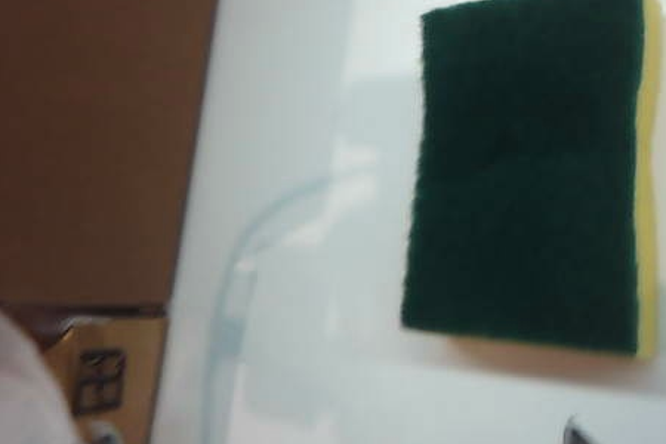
sideways offset of the sponge from fingertips - 4.3 cm to the right
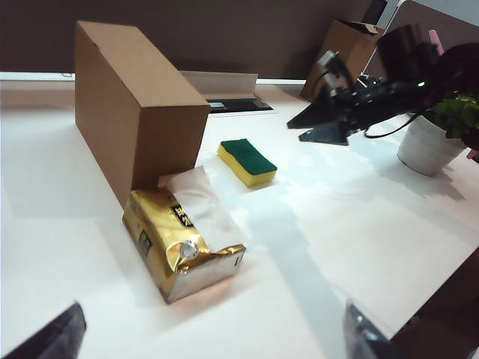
sideways offset of the tissue pack @ <182, 244> from fingertips - 6.4 cm to the left
